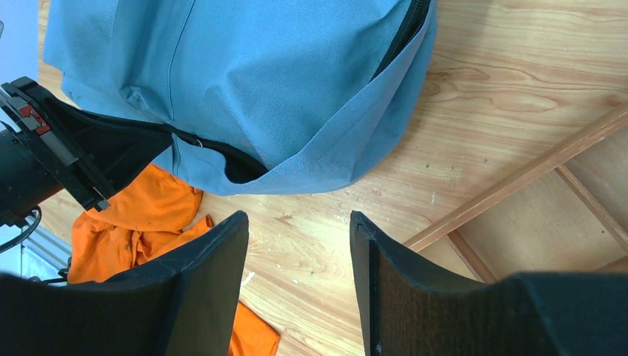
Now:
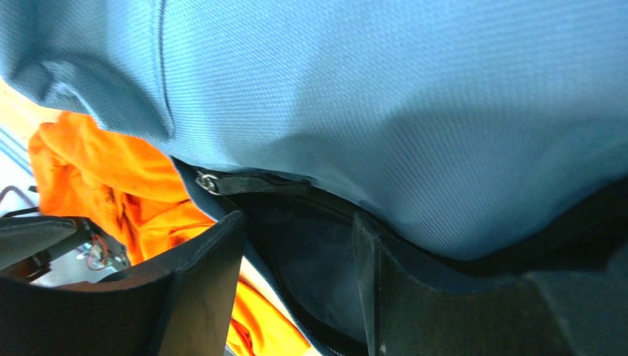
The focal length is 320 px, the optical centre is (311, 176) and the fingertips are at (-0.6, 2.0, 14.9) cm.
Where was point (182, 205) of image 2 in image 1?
[181, 234]
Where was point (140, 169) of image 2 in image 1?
[154, 208]
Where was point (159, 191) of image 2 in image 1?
[166, 220]
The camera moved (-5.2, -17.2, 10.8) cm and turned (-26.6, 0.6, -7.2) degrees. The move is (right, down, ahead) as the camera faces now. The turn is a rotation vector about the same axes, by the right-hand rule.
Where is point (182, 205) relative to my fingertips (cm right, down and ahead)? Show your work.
Match in image 1: (181, 234)
Lens distortion: small
Without the rotation = (181, 234) rotated by (26.6, -0.6, 7.2) degrees = (175, 64)
Shift in y = 64 − 205 = -141 px
Pixels from centre = 64 − 176 = -112 px
Depth = (focal length × move down − pixels from centre × move ahead) ÷ shift = (320 × (-17.2) − (-112) × 10.8) ÷ (-141) = (-5504 − (-1209.6)) ÷ (-141) = -4294.4 ÷ (-141) = 30.5 cm
Right of the camera = (x − centre x) × depth ÷ focal length = (182 − 311) × 30.5 ÷ 320 = -12.3 cm
Down from the camera = (y − centre y) × depth ÷ focal length = (205 − 176) × 30.5 ÷ 320 = 2.8 cm
Offset = (right, down, depth) − fingertips = (-12.3, 2.8, 30.5) − (-0.6, 2.0, 14.9) = (-11.7, 0.8, 15.6) cm
Between the fingers? no
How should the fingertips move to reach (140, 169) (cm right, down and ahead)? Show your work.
Match in image 1: (154, 208)
Lens distortion: small
Without the rotation = (154, 208) rotated by (26.6, -0.6, 7.2) degrees = (144, 31)
Shift in y = 31 − 169 = -138 px
Pixels from centre = 31 − 176 = -145 px
Depth = (focal length × move down − pixels from centre × move ahead) ÷ shift = (320 × (-17.2) − (-145) × 10.8) ÷ (-138) = (-5504 − (-1566)) ÷ (-138) = -3938 ÷ (-138) = 28.5 cm
Right of the camera ≈ -15.4 cm
Down from the camera ≈ -0.6 cm
Offset = (right, down, depth) − fingertips = (-15.4, -0.6, 28.5) − (-0.6, 2.0, 14.9) = (-14.8, -2.6, 13.6) cm
Between the fingers? no
